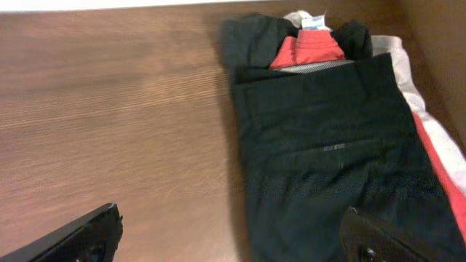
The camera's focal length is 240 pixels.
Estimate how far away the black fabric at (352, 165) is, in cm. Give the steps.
Actual size ≈ 22.0 cm
Opposite edges: (246, 178), (427, 156)
Size in pixels = √((427 - 246)² + (178 - 156)²) = 182 px
Depth = focal length · actual size / size in pixels = 240 · 22.0 / 182 = 29.0 cm
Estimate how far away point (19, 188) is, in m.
0.237
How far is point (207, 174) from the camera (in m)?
0.283
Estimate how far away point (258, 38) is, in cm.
31.7
